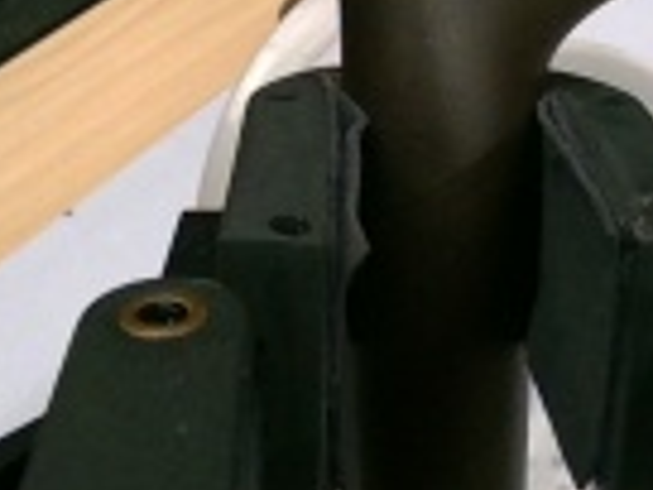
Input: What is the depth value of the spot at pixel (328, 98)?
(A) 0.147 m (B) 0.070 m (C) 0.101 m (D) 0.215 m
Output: C
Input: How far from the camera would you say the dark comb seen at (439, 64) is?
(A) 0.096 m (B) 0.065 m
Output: A
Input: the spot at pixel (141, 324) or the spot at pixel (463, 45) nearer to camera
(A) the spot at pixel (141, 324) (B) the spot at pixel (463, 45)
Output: A
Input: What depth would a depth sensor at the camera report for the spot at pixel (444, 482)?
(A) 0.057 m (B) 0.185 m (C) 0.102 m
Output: C
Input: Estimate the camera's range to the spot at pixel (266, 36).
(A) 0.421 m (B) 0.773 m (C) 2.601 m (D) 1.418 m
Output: A
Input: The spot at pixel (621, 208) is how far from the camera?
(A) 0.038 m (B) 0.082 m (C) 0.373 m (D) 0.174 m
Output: B
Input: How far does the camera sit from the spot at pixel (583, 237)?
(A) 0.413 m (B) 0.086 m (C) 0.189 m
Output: B
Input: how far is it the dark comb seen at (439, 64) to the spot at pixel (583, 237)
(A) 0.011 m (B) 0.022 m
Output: B
